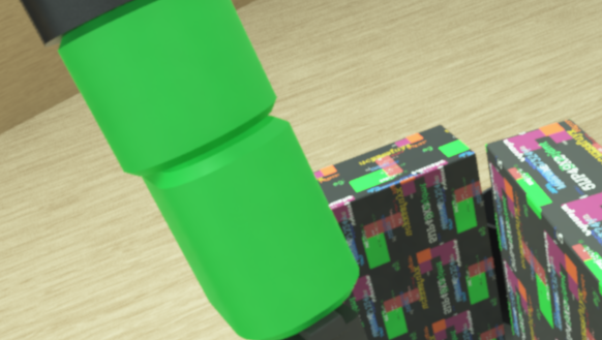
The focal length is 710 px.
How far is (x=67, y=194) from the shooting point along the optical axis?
2.642m

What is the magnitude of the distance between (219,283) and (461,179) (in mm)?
354

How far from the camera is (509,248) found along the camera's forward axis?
449mm

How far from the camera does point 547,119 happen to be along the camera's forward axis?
2.224m

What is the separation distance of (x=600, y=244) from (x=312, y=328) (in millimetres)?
173

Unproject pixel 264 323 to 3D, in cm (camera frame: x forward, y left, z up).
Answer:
(22.3, 1.1, -4.8)

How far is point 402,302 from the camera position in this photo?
58.0 centimetres

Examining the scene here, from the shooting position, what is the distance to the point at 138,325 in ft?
6.158

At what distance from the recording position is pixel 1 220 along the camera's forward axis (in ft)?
8.527

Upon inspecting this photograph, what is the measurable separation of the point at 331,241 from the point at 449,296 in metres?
0.391

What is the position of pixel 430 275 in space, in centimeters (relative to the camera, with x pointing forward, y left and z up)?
(57.6, -10.6, -8.6)

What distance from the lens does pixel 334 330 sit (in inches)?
8.85

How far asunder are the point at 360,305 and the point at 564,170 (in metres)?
0.234

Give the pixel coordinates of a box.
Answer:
(418, 254)

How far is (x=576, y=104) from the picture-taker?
2.254m
